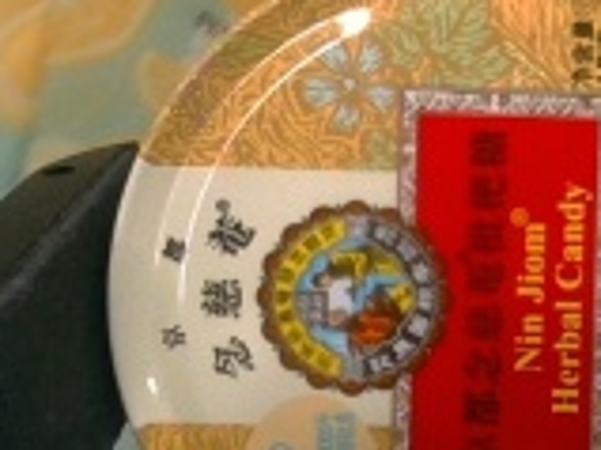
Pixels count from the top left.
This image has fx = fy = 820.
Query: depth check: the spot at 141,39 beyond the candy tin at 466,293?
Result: yep
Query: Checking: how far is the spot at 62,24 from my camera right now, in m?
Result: 0.245 m
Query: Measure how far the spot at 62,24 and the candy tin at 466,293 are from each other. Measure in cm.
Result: 20.2 cm
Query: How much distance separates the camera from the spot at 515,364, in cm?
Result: 7.1 cm
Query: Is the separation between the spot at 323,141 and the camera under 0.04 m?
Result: nope
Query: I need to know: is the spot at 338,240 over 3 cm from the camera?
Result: yep
